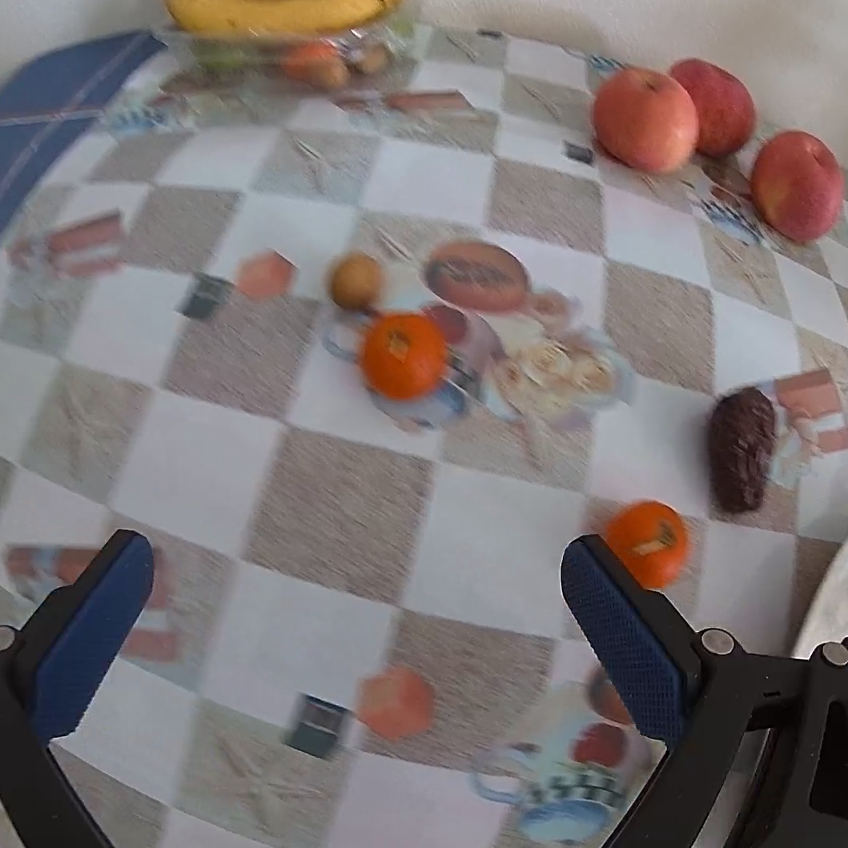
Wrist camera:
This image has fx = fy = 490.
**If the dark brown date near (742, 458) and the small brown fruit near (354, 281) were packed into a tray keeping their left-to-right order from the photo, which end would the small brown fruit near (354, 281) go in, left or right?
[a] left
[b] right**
[a]

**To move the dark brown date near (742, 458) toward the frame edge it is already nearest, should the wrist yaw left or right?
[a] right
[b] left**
[b]

